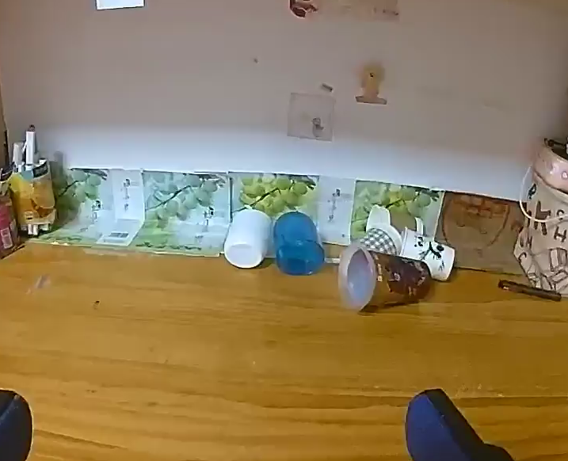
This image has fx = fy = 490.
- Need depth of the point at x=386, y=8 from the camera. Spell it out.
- sixty-eight centimetres
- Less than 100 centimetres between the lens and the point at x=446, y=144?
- yes
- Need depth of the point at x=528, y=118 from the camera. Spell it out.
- seventy-four centimetres
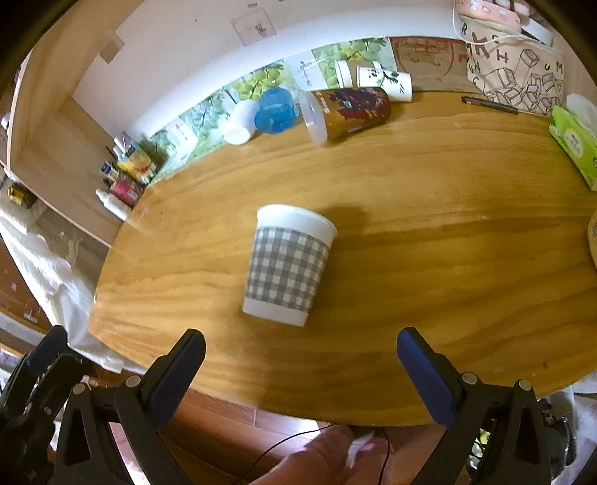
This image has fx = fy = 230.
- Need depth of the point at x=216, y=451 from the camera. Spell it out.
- eighty-five centimetres
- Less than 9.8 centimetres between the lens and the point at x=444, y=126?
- no
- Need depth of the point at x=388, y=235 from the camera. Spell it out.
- twenty centimetres
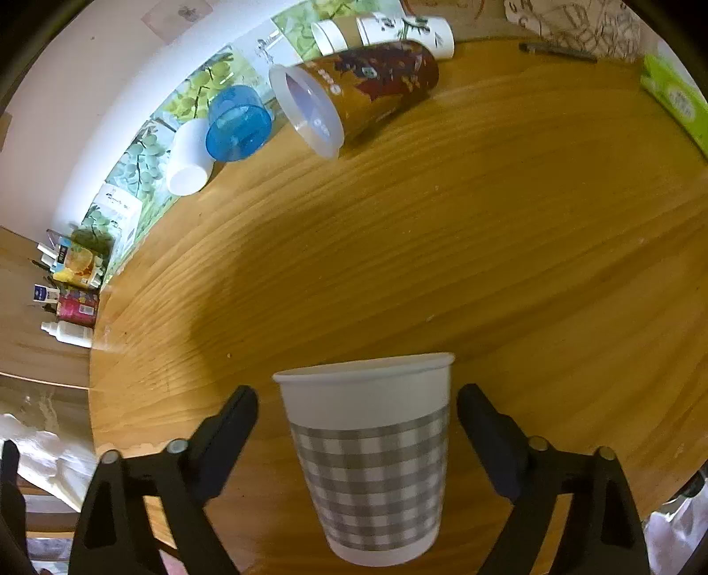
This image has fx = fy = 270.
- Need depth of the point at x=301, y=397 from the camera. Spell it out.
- eight centimetres
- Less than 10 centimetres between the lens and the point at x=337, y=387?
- yes
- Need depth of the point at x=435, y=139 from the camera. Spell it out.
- sixteen centimetres
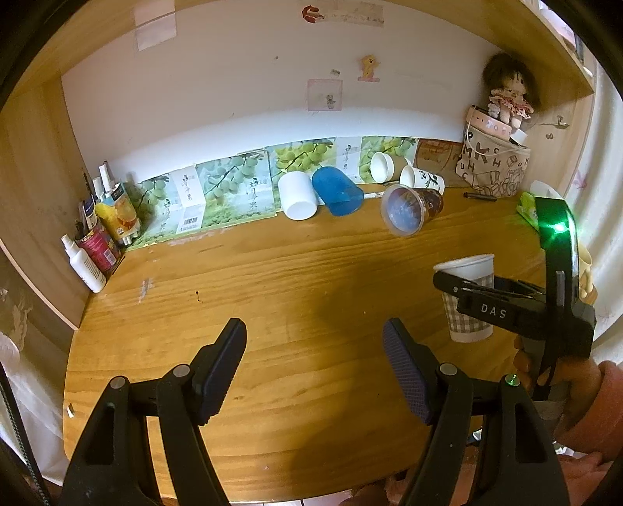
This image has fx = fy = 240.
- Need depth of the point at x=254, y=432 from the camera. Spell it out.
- twenty centimetres
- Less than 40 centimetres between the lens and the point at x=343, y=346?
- yes
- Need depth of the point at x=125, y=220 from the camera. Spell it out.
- thirty-eight centimetres
